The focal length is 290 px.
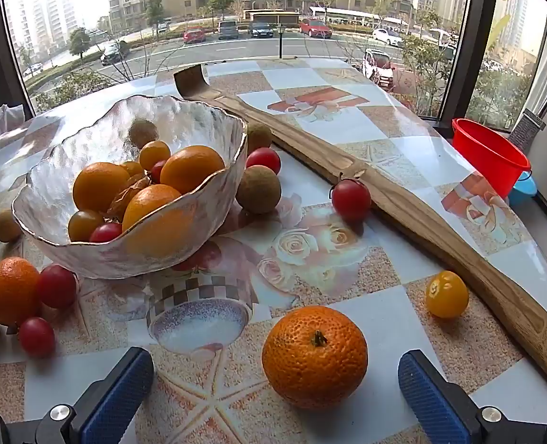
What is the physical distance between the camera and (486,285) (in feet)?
0.386

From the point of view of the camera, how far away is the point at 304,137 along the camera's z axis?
0.208 m

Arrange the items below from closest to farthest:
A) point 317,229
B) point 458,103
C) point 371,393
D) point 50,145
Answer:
1. point 371,393
2. point 317,229
3. point 50,145
4. point 458,103

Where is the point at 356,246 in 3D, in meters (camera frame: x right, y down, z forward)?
(0.044, 0.012, 0.149)

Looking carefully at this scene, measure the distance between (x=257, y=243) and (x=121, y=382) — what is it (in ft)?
0.311

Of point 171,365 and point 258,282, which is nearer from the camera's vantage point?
point 171,365

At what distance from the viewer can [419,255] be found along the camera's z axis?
14.4cm

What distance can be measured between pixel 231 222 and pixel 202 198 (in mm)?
55

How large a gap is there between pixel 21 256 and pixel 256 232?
165mm

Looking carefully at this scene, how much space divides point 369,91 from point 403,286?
0.254 meters

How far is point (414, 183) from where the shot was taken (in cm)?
18.7

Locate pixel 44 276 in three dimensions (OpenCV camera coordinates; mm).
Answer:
(-115, 22, 113)

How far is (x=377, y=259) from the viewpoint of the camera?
0.469 feet

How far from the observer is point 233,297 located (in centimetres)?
12.9

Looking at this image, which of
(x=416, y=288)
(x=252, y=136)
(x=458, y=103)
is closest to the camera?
(x=416, y=288)

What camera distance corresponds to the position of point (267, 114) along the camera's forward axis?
0.776 feet

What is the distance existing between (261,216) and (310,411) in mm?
105

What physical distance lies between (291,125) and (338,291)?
0.468 feet

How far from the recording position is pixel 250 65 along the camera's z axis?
354 millimetres

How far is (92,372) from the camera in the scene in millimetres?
99

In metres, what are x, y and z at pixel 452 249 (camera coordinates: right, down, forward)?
(0.094, 0.011, 0.134)

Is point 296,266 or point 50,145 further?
point 50,145

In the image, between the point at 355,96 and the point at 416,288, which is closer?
the point at 416,288
